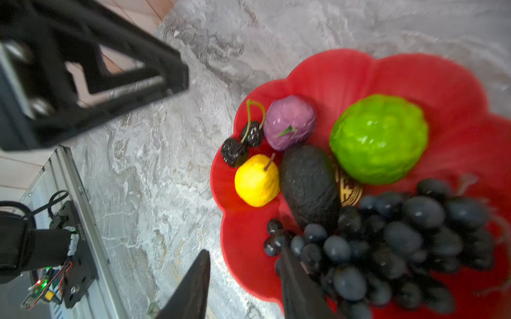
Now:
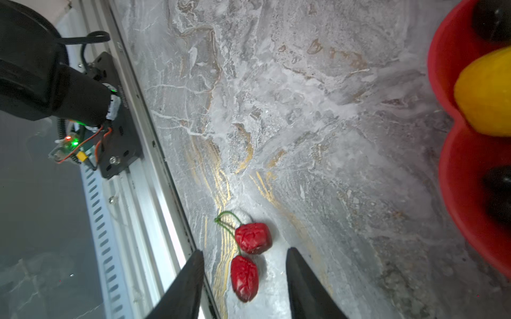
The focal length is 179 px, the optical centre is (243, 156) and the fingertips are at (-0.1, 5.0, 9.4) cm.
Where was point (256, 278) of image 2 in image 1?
out of view
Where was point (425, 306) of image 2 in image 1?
out of view
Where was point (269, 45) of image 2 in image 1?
[167, 170]
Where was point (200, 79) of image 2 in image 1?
[131, 204]
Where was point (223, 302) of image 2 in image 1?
out of view
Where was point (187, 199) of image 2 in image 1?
[130, 303]
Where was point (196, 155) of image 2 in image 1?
[133, 263]
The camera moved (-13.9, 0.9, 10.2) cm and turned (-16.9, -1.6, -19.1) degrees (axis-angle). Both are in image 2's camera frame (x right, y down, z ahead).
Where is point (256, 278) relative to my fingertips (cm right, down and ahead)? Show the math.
Same point in image 1: out of view, so can't triangulate
Depth by eye ≈ 15.1 cm
Right of the camera ≈ 1.1 cm
Down from the camera ≈ 9.7 cm
Offset = (right, down, depth) − fingertips = (1.1, 9.7, 15.1) − (-0.1, 5.0, 9.4) = (1.2, 4.7, 5.7) cm
Would the fingertips close on that exact spot? no
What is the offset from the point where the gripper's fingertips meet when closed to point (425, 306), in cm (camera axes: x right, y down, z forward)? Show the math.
Same point in image 1: out of view, so can't triangulate
Depth by eye ≈ 12.5 cm
Right of the camera ≈ 12.8 cm
Down from the camera ≈ 9.8 cm
Offset = (right, down, depth) − fingertips = (12.8, 9.8, 12.5) − (-0.1, 5.0, 9.4) = (12.9, 4.8, 3.1) cm
Would the fingertips close on that exact spot? no
